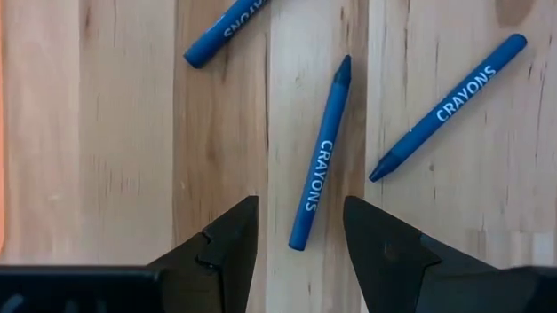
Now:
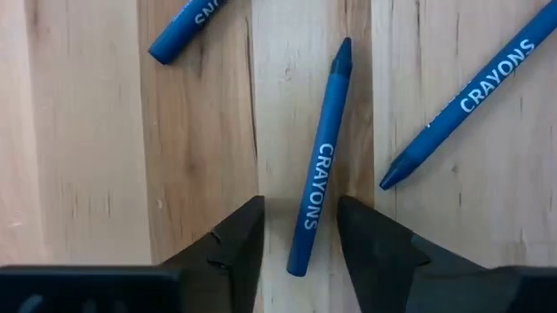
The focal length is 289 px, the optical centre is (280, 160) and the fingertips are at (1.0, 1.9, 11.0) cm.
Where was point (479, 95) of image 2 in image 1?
[451, 108]
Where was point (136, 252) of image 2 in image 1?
[158, 225]
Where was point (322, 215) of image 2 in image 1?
[321, 199]
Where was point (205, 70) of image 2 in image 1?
[229, 75]
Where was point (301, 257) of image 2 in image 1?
[301, 234]
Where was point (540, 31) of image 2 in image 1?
[500, 60]
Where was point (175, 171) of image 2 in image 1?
[198, 157]
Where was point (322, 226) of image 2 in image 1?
[320, 208]
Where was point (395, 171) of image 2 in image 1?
[382, 167]
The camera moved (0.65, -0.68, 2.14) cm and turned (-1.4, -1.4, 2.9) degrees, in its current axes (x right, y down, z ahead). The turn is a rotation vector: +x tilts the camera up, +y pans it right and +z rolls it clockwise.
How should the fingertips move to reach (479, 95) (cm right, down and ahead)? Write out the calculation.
Match in image 1: (451, 108)
Lens distortion: small
Corrected for the turn = (451, 108) rotated by (1.4, 1.4, -2.9) degrees = (458, 91)
Disparity in x = 458 - 479 = -21 px
Pixels from centre = 458 - 280 = 178 px
Depth = (focal length × move right - pixels from centre × move ahead) / disparity = (289 × 0.65 - 178 × 2.14) / (-21) = (187.85 - 380.92) / (-21) = -193.07 / (-21) = 9.2 cm
Right of the camera = (x - centre x) × depth / focal length = (479 - 280) × 9.2 / 289 = 6.3 cm
Down from the camera = (y - centre y) × depth / focal length = (95 - 160) × 9.2 / 289 = -2.1 cm
From the fingertips = (right, down, depth) - fingertips = (6.3, -2.1, 9.2) - (1.0, 1.9, 11.0) = (5.3, -4.0, -1.8) cm
Between the fingers? no
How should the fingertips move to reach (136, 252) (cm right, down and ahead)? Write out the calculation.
Match in image 1: (158, 225)
Lens distortion: small
Corrected for the turn = (158, 225) rotated by (1.4, 1.4, -2.9) degrees = (170, 223)
Disparity in x = 170 - 136 = 34 px
Pixels from centre = 170 - 280 = -110 px
Depth = (focal length × move right - pixels from centre × move ahead) / disparity = (289 × 0.65 - (-110) × 2.14) / 34 = (187.85 - (-235.4)) / 34 = 423.25 / 34 = 12.4 cm
Right of the camera = (x - centre x) × depth / focal length = (136 - 280) × 12.4 / 289 = -6.2 cm
Down from the camera = (y - centre y) × depth / focal length = (252 - 160) × 12.4 / 289 = 3.9 cm
From the fingertips = (right, down, depth) - fingertips = (-6.2, 3.9, 12.4) - (1.0, 1.9, 11.0) = (-7.2, 2.0, 1.4) cm
Between the fingers? no
